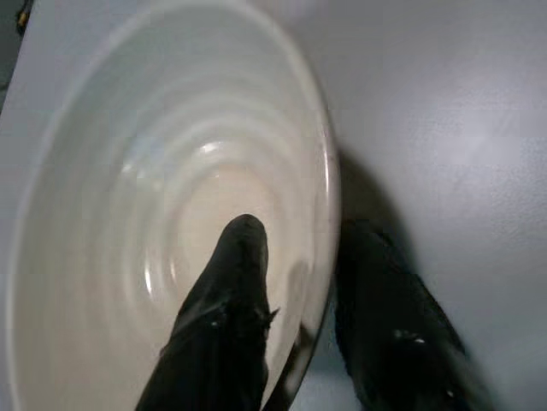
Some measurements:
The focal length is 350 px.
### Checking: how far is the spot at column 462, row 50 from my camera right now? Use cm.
The spot at column 462, row 50 sits about 10.5 cm away.

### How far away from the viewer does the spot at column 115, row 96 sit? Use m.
That's 0.157 m.

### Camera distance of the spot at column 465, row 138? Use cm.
About 10.0 cm from the camera.

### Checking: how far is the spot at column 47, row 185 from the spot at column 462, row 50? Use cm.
Approximately 18.0 cm.

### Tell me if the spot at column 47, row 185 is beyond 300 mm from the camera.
No

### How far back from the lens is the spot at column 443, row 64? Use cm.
I'd estimate 10.7 cm.

